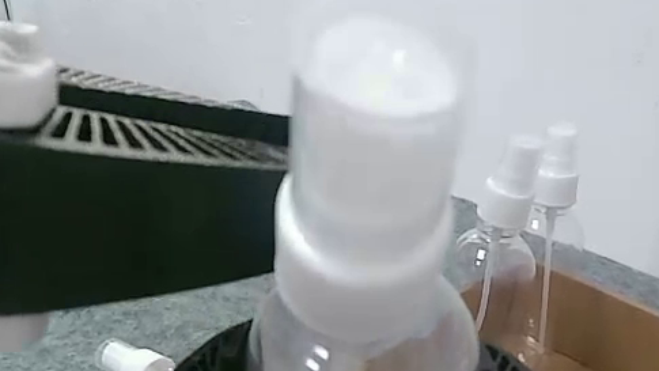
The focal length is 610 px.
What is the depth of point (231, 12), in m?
0.749
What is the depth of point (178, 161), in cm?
8.6
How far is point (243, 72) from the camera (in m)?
0.769
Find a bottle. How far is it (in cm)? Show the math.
Position in the image: (493, 256)
Edge pixels: (455, 249), (530, 250)
Apparent size = sqrt((530 - 455)^2 + (250 - 249)^2) = 75 px
Physical size ≈ 3.7 cm
Distance = focal length * physical size / apparent size = 610 * 3.7 / 75 = 30.1 cm
